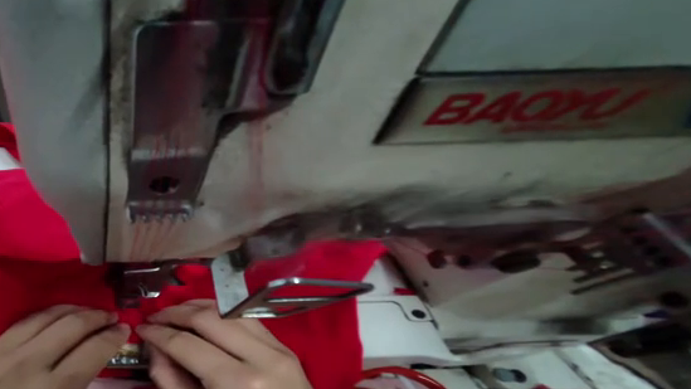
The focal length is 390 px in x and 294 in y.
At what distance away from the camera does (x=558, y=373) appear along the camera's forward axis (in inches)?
17.90

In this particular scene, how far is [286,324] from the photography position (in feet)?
0.820

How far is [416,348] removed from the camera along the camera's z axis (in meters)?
0.291

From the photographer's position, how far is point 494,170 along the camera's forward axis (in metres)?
0.152

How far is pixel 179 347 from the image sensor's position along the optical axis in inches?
6.98

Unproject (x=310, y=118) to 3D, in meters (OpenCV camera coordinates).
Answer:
(-0.008, -0.023, 0.111)

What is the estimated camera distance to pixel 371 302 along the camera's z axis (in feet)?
1.010

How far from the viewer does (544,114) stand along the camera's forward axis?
0.136 m

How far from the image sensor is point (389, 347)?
0.931 ft

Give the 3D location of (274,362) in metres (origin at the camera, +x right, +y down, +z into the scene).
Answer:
(-0.020, 0.099, 0.181)

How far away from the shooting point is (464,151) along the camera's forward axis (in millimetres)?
140
